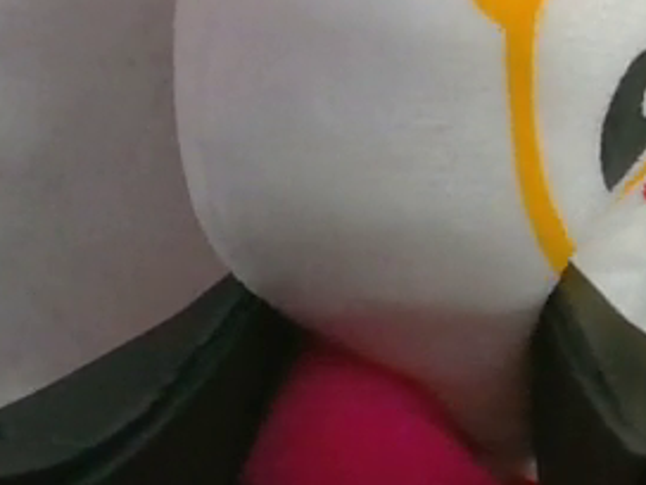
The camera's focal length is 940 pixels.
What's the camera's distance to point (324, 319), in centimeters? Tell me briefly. From the lens, point (324, 319) is about 11.3 cm away.
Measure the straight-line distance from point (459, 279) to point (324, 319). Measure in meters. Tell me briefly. The Euclidean distance from point (459, 279) to point (324, 319) measures 0.017 m.
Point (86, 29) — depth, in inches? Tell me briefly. From the viewpoint of this photo, point (86, 29) is 6.8 in away.
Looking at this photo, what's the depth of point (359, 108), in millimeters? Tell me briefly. From where the picture was taken, point (359, 108) is about 99 mm away.
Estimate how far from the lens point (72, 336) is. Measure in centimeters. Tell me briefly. The depth of point (72, 336) is 18.3 cm.
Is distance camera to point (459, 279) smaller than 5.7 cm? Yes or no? no
